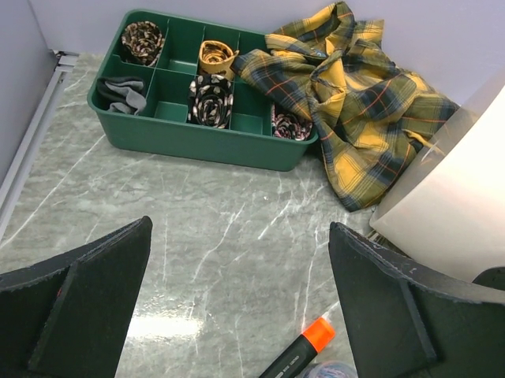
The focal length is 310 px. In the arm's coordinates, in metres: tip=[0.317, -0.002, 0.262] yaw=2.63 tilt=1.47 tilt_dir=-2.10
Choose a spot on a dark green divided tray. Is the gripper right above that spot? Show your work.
Dark green divided tray: pixel (160, 130)
Going straight down, the gripper lands at: (205, 324)
Offset right in the image ≈ -0.085 m
Offset up in the image ≈ 0.221 m
Image right, in the arm's axes = (cos(yaw), sin(yaw)) = (cos(2.63), sin(2.63)) = (-0.872, 0.490)
Image up, in the arm's axes = (-sin(yaw), cos(yaw)) = (-0.490, -0.872)
Move = offset right * image right + offset up * image up = -0.085 * (-0.872, 0.490) + 0.221 * (-0.490, -0.872) = (-0.034, -0.234) m
Target = tip + move = (0.317, -0.002) + (-0.034, -0.234) = (0.283, -0.236) m
Length of the move = sqrt((-0.034)^2 + (-0.234)^2) = 0.236 m
Lined up (within 0.02 m)? 0.236 >= 0.02, so no
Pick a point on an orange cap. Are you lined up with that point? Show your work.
Orange cap: pixel (319, 334)
Going straight down, the gripper lands at: (205, 324)
Offset right in the image ≈ 0.131 m
Offset up in the image ≈ -0.007 m
Image right, in the arm's axes = (cos(yaw), sin(yaw)) = (cos(2.63), sin(2.63)) = (-0.872, 0.490)
Image up, in the arm's axes = (-sin(yaw), cos(yaw)) = (-0.490, -0.872)
Move = offset right * image right + offset up * image up = 0.131 * (-0.872, 0.490) + (-0.007) * (-0.490, -0.872) = (-0.111, 0.070) m
Target = tip + move = (0.317, -0.002) + (-0.111, 0.070) = (0.206, 0.068) m
Length of the move = sqrt((-0.111)^2 + 0.070^2) = 0.131 m
Lined up (within 0.02 m)? 0.131 >= 0.02, so no
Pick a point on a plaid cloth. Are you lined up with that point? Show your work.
Plaid cloth: pixel (372, 109)
Going straight down, the gripper lands at: (205, 324)
Offset right in the image ≈ 0.208 m
Offset up in the image ≈ 0.282 m
Image right, in the arm's axes = (cos(yaw), sin(yaw)) = (cos(2.63), sin(2.63)) = (-0.872, 0.490)
Image up, in the arm's axes = (-sin(yaw), cos(yaw)) = (-0.490, -0.872)
Move = offset right * image right + offset up * image up = 0.208 * (-0.872, 0.490) + 0.282 * (-0.490, -0.872) = (-0.320, -0.144) m
Target = tip + move = (0.317, -0.002) + (-0.320, -0.144) = (-0.003, -0.146) m
Length of the move = sqrt((-0.320)^2 + (-0.144)^2) = 0.351 m
Lined up (within 0.02 m)? 0.351 >= 0.02, so no
